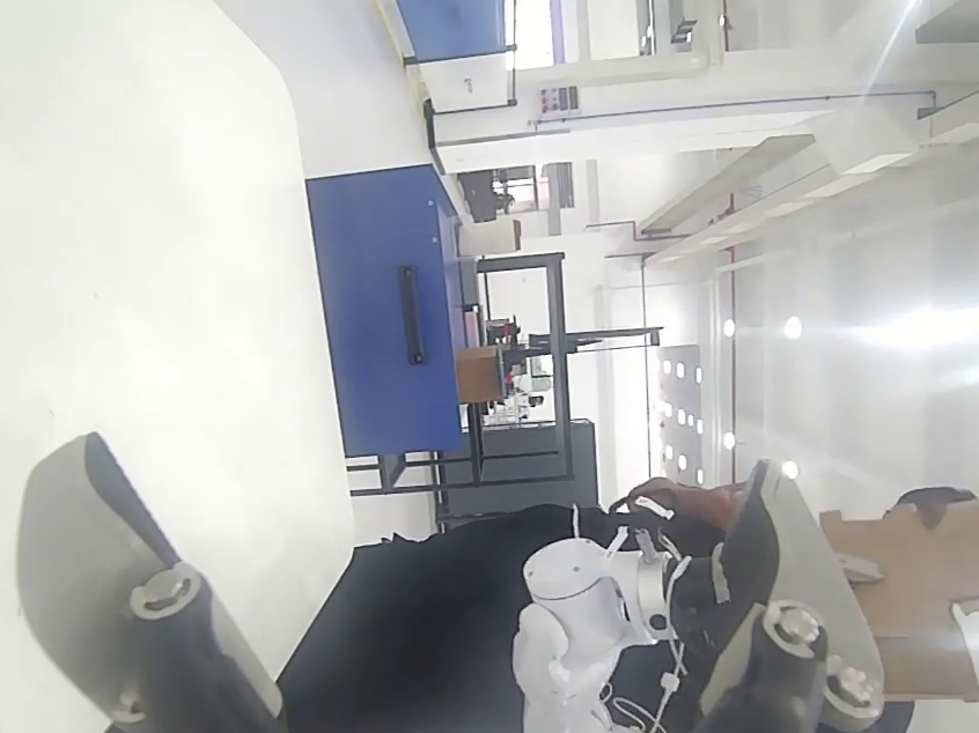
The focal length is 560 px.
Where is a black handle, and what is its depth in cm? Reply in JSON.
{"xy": [406, 273], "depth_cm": 76.4}
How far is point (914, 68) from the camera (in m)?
4.604
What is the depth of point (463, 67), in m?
5.265
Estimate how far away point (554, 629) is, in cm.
50.4
